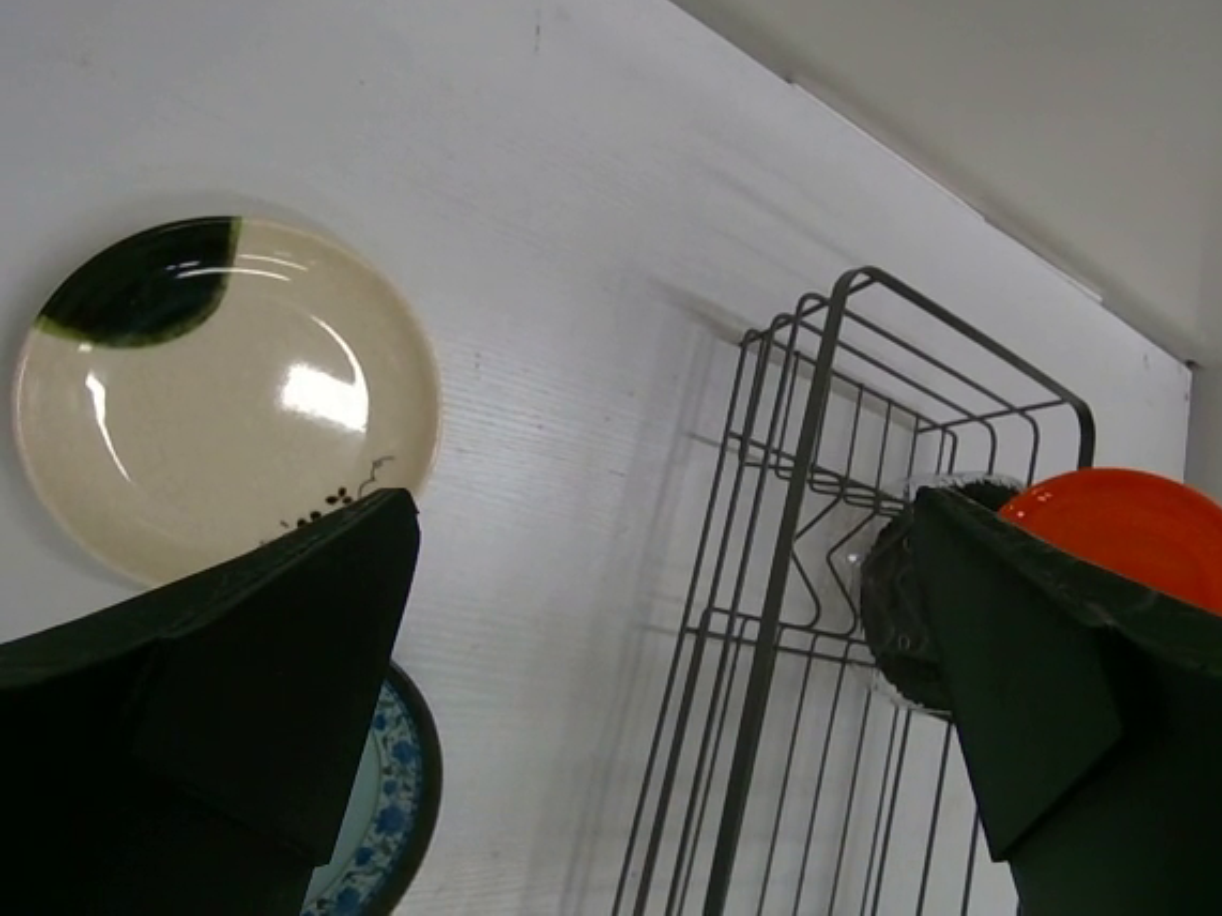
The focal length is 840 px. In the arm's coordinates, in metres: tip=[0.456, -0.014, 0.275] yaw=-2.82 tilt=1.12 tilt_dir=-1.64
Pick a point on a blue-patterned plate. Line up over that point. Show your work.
Blue-patterned plate: pixel (396, 788)
Spot straight below the gripper: (304, 500)
Offset right in the image ~ 0.041 m
Offset up in the image ~ -0.126 m
Image right, in the arm's axes = (cos(yaw), sin(yaw)) = (cos(-2.82), sin(-2.82)) = (-0.949, -0.316)
Image up, in the arm's axes = (-sin(yaw), cos(yaw)) = (0.316, -0.949)
Move = offset right * image right + offset up * image up = 0.041 * (-0.949, -0.316) + (-0.126) * (0.316, -0.949) = (-0.079, 0.107) m
Goal = tip + move = (0.456, -0.014) + (-0.079, 0.107) = (0.377, 0.093) m
Distance to move = sqrt((-0.079)**2 + 0.107**2) = 0.133 m
Lined up already (within 0.02 m)? 0.133 >= 0.02, so no
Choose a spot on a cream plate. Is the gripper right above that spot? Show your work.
Cream plate: pixel (225, 379)
Spot straight below the gripper: (304, 500)
Offset right in the image ~ -0.032 m
Offset up in the image ~ 0.049 m
Image right, in the arm's axes = (cos(yaw), sin(yaw)) = (cos(-2.82), sin(-2.82)) = (-0.949, -0.316)
Image up, in the arm's axes = (-sin(yaw), cos(yaw)) = (0.316, -0.949)
Move = offset right * image right + offset up * image up = -0.032 * (-0.949, -0.316) + 0.049 * (0.316, -0.949) = (0.046, -0.036) m
Goal = tip + move = (0.456, -0.014) + (0.046, -0.036) = (0.502, -0.050) m
Distance to move = sqrt(0.046**2 + (-0.036)**2) = 0.058 m
Lined up (within 0.02 m)? 0.058 >= 0.02, so no
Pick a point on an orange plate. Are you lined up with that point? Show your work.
Orange plate: pixel (1139, 525)
Spot straight below the gripper: (304, 500)
Offset right in the image ~ 0.357 m
Offset up in the image ~ -0.016 m
Image right, in the arm's axes = (cos(yaw), sin(yaw)) = (cos(-2.82), sin(-2.82)) = (-0.949, -0.316)
Image up, in the arm's axes = (-sin(yaw), cos(yaw)) = (0.316, -0.949)
Move = offset right * image right + offset up * image up = 0.357 * (-0.949, -0.316) + (-0.016) * (0.316, -0.949) = (-0.344, -0.098) m
Goal = tip + move = (0.456, -0.014) + (-0.344, -0.098) = (0.112, -0.112) m
Distance to move = sqrt((-0.344)**2 + (-0.098)**2) = 0.358 m
Lined up (within 0.02 m)? 0.358 >= 0.02, so no
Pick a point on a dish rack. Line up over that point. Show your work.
Dish rack: pixel (801, 792)
Spot straight below the gripper: (304, 500)
Offset right in the image ~ 0.300 m
Offset up in the image ~ -0.185 m
Image right, in the arm's axes = (cos(yaw), sin(yaw)) = (cos(-2.82), sin(-2.82)) = (-0.949, -0.316)
Image up, in the arm's axes = (-sin(yaw), cos(yaw)) = (0.316, -0.949)
Move = offset right * image right + offset up * image up = 0.300 * (-0.949, -0.316) + (-0.185) * (0.316, -0.949) = (-0.343, 0.081) m
Goal = tip + move = (0.456, -0.014) + (-0.343, 0.081) = (0.113, 0.067) m
Distance to move = sqrt((-0.343)**2 + 0.081**2) = 0.352 m
Lined up already (within 0.02 m)? 0.352 >= 0.02, so no
